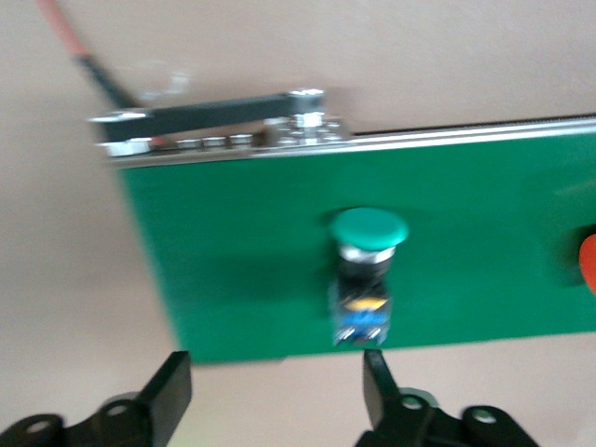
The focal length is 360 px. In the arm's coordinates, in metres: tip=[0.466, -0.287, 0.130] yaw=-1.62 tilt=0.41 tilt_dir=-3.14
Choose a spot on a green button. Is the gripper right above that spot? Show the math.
Green button: at (364, 270)
Going straight down, the gripper lands at: (281, 272)
Error right in the image ≈ 0.049 m
Error up in the image ≈ 0.010 m
Image right, in the arm's axes = (cos(yaw), sin(yaw)) = (cos(-1.62), sin(-1.62)) = (-0.049, -0.999)
Image up, in the arm's axes = (-sin(yaw), cos(yaw)) = (0.999, -0.049)
Move = error right × image right + error up × image up = 0.049 × (-0.049, -0.999) + 0.010 × (0.999, -0.049) = (0.008, -0.049) m
Target = tip + move = (0.466, -0.287) + (0.008, -0.049) = (0.474, -0.336) m
Distance to move = √(0.008² + (-0.049)²) = 0.050 m
Lined up (within 0.02 m)? 0.050 ≥ 0.02, so no
